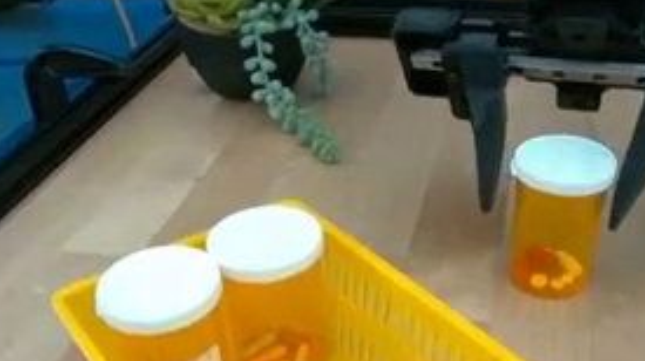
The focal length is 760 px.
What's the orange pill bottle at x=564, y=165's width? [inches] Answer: 1.5 in.
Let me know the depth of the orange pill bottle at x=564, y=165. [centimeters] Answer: 33.9 cm.
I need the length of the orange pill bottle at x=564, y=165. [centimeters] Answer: 7.7 cm.
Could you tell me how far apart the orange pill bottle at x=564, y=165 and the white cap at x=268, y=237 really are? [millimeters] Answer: 139 mm.
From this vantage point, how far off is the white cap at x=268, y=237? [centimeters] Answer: 29.5 cm.
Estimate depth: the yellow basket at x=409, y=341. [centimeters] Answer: 29.6 cm.
